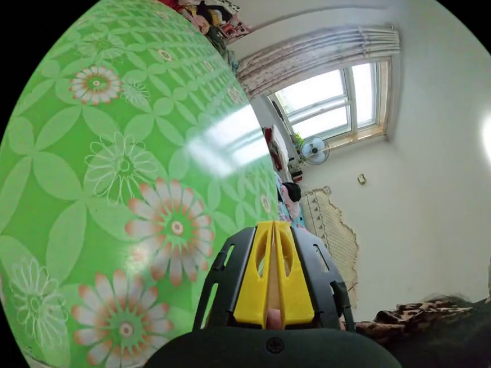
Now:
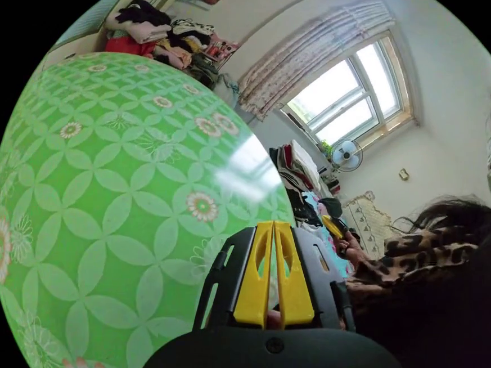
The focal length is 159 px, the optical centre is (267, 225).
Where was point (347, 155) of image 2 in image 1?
[315, 150]
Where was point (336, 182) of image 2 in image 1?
[300, 172]
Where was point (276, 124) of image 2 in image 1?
[261, 107]
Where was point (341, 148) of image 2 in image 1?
[311, 144]
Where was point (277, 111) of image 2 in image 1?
[264, 97]
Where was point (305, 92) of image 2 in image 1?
[293, 86]
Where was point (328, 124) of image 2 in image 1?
[305, 119]
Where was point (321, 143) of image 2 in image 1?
[295, 135]
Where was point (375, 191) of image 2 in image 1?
[333, 187]
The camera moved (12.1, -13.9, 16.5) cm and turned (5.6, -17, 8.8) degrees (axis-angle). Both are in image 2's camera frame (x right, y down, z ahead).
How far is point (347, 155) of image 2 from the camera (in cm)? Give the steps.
In image 1: (315, 150)
Lens distortion: too large to triangulate
Depth ≈ 194.2 cm
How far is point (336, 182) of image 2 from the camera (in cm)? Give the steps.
In image 1: (300, 172)
Lens distortion: too large to triangulate
Depth ≈ 274.8 cm
